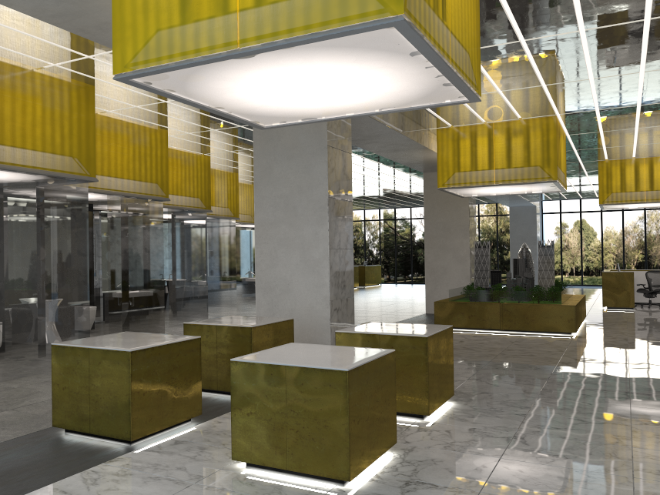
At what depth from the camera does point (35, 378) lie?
11.4 m

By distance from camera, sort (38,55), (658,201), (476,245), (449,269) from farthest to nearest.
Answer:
(658,201) → (449,269) → (476,245) → (38,55)

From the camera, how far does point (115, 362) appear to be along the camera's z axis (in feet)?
24.2

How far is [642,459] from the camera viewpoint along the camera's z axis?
7905 millimetres

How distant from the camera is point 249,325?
10227 millimetres

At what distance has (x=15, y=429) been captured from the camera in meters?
7.88

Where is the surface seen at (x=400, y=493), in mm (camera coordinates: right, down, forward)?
(624, 2295, 6376)

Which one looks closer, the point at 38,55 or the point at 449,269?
the point at 38,55

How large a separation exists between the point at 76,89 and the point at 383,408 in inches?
366

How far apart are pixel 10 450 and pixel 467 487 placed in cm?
494

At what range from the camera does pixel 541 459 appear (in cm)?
772

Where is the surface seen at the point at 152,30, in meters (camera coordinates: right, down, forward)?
(-1.78, -2.22, 6.48)

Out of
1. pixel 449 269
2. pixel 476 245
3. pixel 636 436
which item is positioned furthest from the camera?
pixel 449 269

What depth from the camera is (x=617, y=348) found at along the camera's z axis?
17.0 m

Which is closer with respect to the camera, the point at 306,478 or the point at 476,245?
the point at 306,478

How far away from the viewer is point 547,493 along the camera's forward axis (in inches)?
260

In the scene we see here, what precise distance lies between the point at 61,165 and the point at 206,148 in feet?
31.6

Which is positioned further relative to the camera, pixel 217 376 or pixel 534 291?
pixel 534 291

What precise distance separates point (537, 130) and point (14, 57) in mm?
13818

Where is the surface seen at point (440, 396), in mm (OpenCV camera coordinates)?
(1479, 2090, 9699)

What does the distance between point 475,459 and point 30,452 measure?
195 inches

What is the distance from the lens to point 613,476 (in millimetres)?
7251

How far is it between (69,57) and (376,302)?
2257 centimetres
